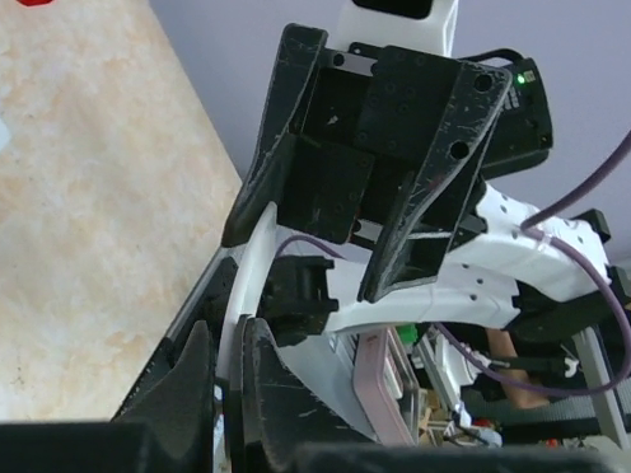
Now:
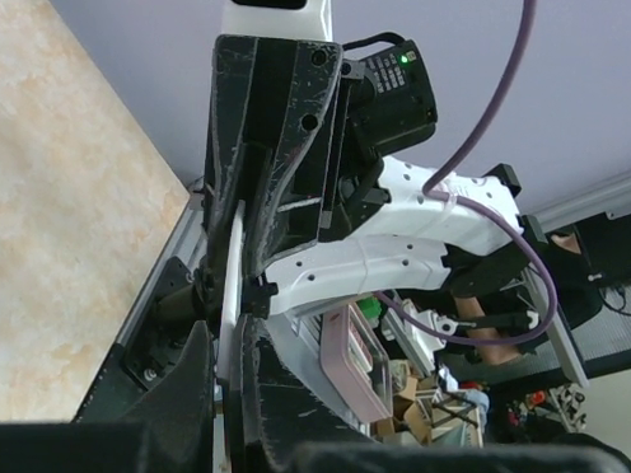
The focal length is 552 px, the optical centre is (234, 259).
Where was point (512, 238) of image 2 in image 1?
[598, 288]
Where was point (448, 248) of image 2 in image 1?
[521, 288]
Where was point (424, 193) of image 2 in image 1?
[521, 229]
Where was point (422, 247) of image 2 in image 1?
[493, 283]
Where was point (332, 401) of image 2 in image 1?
[356, 420]
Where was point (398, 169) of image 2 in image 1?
[495, 200]
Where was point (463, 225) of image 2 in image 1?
[550, 267]
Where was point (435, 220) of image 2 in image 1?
[523, 258]
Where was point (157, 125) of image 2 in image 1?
[225, 121]
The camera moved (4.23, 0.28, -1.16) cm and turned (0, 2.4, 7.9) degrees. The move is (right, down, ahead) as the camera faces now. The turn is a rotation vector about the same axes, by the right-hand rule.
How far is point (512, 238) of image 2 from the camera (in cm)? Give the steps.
Match in image 1: (598, 288)
Lens distortion: small
Without the rotation = (598, 288) rotated by (0, -2.4, -7.9) degrees = (566, 240)
Disparity in x = 566 - 512 = 54 px
Pixels from centre = 566 - 234 = 332 px
Depth = (focal length * move right - pixels from centre * move ahead) / disparity = (552 * 4.23 - 332 * (-1.16)) / 54 = (2334.96 - (-385.12)) / 54 = 2720.08 / 54 = 50.4 cm
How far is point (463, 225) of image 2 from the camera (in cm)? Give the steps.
Match in image 1: (550, 267)
Lens distortion: small
Without the rotation = (550, 267) rotated by (0, -2.4, -7.9) degrees = (518, 226)
Disparity in x = 518 - 463 = 55 px
Pixels from centre = 518 - 234 = 284 px
Depth = (focal length * move right - pixels from centre * move ahead) / disparity = (552 * 4.23 - 284 * (-1.16)) / 55 = (2334.96 - (-329.44)) / 55 = 2664.4 / 55 = 48.4 cm
